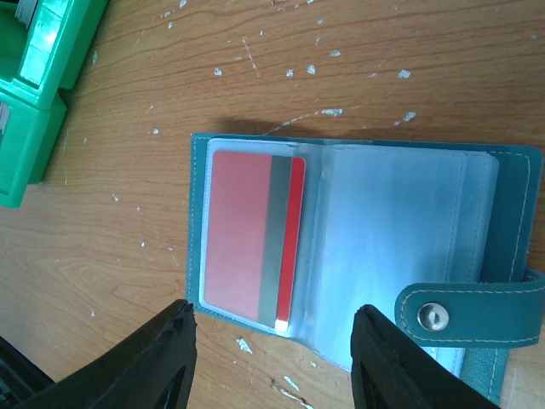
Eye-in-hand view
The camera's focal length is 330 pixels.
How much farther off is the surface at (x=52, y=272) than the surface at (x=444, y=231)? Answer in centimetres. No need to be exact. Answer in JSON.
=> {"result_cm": 23}
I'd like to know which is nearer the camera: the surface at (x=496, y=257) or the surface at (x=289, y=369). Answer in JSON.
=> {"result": "surface at (x=496, y=257)"}
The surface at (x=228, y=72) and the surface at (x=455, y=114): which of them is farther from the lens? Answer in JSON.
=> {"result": "surface at (x=228, y=72)"}
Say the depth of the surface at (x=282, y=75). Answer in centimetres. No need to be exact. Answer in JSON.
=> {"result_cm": 17}
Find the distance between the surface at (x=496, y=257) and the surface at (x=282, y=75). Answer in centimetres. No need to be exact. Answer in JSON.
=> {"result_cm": 13}
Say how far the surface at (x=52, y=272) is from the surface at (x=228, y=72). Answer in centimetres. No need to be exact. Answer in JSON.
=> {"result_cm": 30}
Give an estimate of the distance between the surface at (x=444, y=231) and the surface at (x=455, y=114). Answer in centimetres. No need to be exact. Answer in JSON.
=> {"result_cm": 5}
